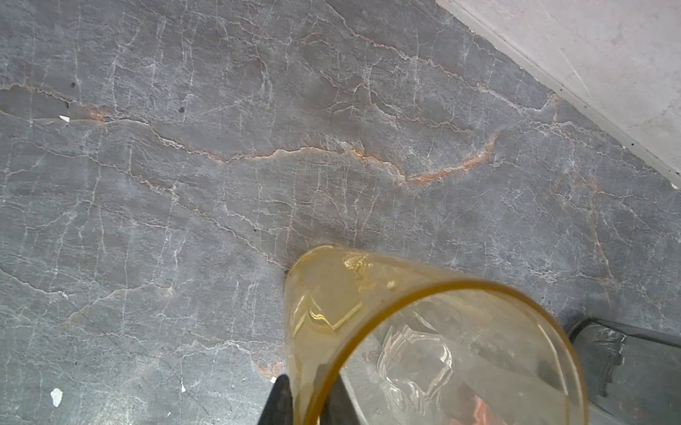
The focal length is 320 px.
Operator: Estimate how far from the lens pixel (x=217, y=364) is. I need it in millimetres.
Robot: Approximately 198 mm.
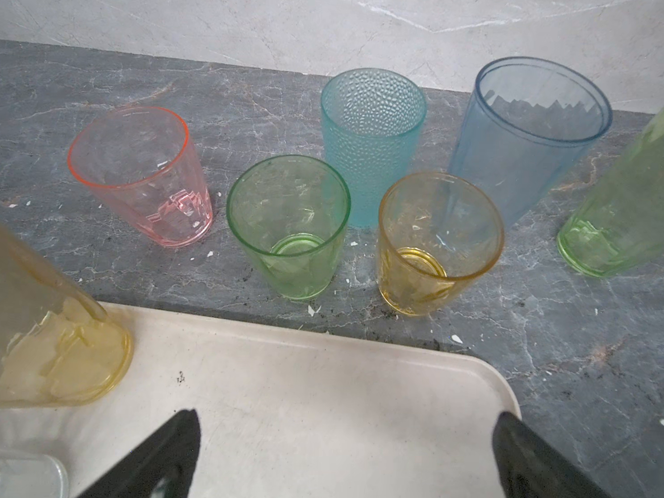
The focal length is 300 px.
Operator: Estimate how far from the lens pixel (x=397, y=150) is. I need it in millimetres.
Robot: Approximately 214 mm.
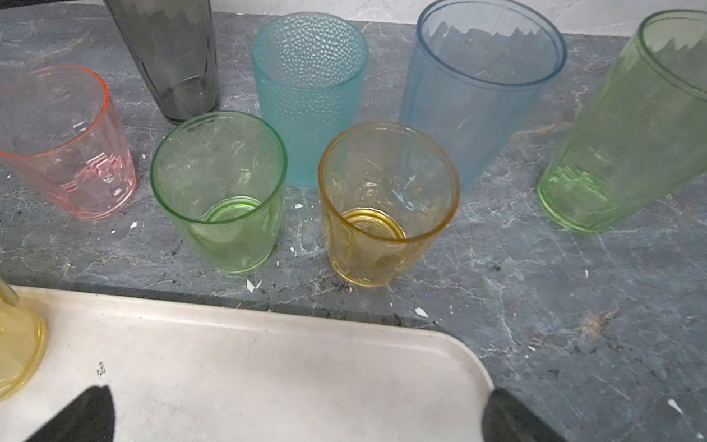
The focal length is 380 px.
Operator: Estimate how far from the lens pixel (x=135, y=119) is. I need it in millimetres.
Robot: Approximately 343 mm.
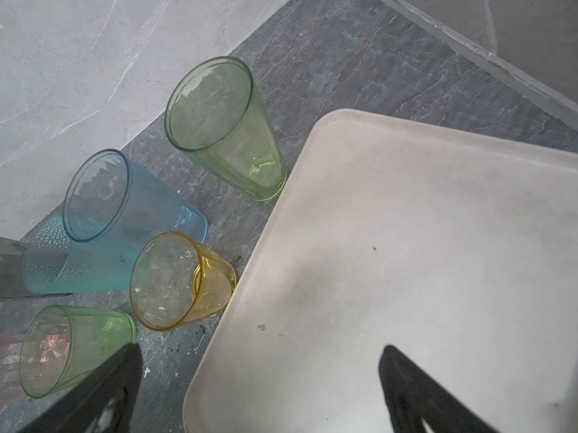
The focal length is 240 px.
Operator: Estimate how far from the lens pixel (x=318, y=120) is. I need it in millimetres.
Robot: Approximately 318 mm.
